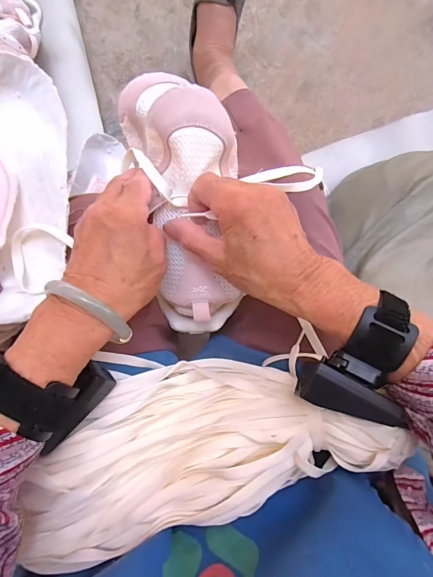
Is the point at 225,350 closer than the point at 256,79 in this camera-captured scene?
Yes

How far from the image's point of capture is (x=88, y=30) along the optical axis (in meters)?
0.632

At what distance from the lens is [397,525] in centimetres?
21.2

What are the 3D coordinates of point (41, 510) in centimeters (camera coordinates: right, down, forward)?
(-12.4, 15.7, 24.7)

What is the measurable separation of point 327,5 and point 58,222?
743mm

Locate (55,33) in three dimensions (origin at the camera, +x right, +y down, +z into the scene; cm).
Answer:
(-26.5, -42.0, 57.4)

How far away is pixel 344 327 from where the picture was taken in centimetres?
23.4

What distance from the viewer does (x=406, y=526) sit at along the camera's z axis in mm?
211

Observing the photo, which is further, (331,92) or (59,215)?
(331,92)

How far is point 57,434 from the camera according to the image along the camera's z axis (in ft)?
0.858

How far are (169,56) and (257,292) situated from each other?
60.4 centimetres

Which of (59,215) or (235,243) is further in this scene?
(59,215)

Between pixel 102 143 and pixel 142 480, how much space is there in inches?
19.28

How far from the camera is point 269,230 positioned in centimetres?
24.2

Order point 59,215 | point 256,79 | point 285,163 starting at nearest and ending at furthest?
1. point 59,215
2. point 285,163
3. point 256,79

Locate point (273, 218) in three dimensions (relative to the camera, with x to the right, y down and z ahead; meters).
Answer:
(0.040, -0.050, 0.247)

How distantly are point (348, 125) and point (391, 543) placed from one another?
2.382 ft

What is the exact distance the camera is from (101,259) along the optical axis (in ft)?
0.754

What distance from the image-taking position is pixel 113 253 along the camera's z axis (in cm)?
23.1

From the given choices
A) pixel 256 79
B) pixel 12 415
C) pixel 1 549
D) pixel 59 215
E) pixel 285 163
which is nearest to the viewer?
pixel 12 415

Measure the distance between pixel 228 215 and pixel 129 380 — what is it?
0.164 metres

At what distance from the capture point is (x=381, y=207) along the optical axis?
21.42 inches

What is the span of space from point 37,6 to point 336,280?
0.678 meters
